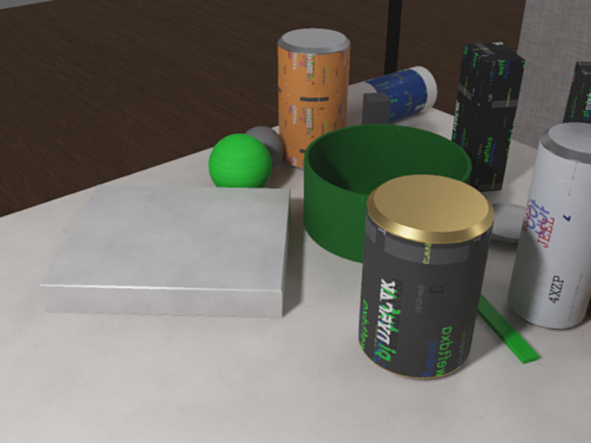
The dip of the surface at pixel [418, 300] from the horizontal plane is 90°.
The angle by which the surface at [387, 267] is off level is 90°.
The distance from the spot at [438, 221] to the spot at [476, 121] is 9.5 in.
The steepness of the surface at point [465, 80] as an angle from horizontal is 90°.
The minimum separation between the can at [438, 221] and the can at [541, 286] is 1.6 in.
